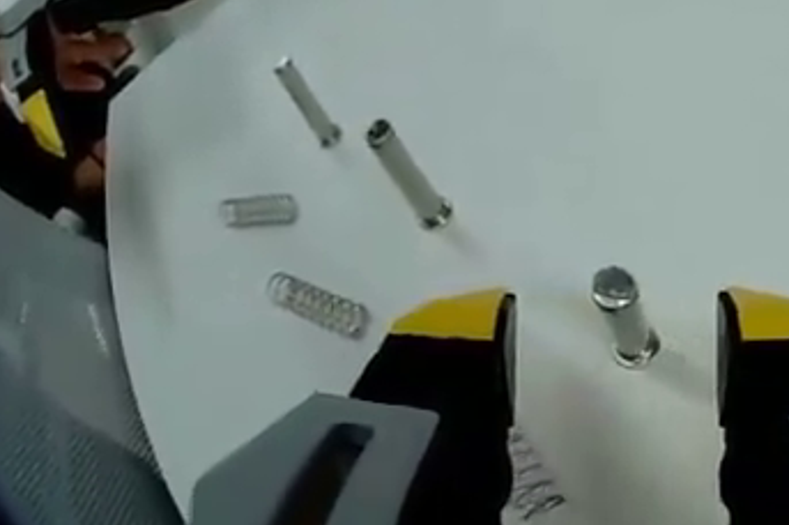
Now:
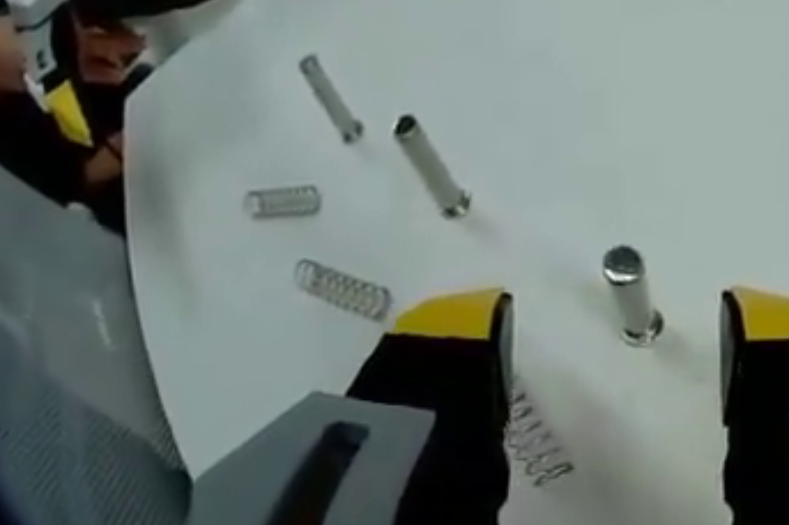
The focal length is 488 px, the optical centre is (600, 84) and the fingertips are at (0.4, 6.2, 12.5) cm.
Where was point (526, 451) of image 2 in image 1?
[520, 477]
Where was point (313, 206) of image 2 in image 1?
[290, 215]
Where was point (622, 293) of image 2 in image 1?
[614, 317]
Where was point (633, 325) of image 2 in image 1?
[628, 347]
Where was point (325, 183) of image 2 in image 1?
[302, 191]
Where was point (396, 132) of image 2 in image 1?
[369, 138]
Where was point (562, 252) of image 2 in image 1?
[549, 261]
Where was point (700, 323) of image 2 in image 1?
[696, 339]
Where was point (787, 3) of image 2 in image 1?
out of view
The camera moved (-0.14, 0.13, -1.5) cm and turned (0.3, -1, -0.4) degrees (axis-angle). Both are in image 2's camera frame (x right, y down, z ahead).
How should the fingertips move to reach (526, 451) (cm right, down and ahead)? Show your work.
Same point in image 1: (520, 477)
Lens distortion: too large to triangulate
Depth by eye ≈ 13.4 cm
Right of the camera ≈ -2.6 cm
Down from the camera ≈ 12.9 cm
From the fingertips = (right, down, depth) − fingertips = (-2.6, 12.9, 13.4) − (0.4, 6.2, 12.5) = (-3.0, 6.7, 0.9) cm
Would closing now pinch that exact spot? no
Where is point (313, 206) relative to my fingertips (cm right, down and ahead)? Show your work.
Same point in image 1: (290, 215)
Lens distortion: too large to triangulate
Depth by eye ≈ 22.9 cm
Right of the camera ≈ -15.7 cm
Down from the camera ≈ 6.7 cm
From the fingertips = (right, down, depth) − fingertips = (-15.7, 6.7, 22.9) − (0.4, 6.2, 12.5) = (-16.1, 0.5, 10.4) cm
Would closing now pinch that exact spot? no
